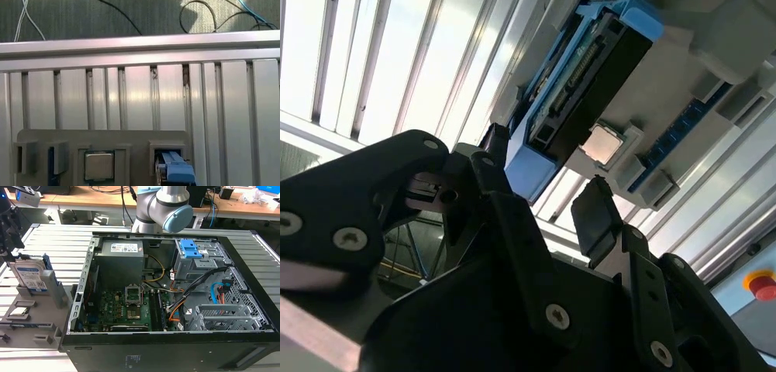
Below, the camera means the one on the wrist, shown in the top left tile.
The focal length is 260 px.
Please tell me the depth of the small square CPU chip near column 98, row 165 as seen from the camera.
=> 29.8cm.
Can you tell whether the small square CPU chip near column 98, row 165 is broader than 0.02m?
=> Yes.
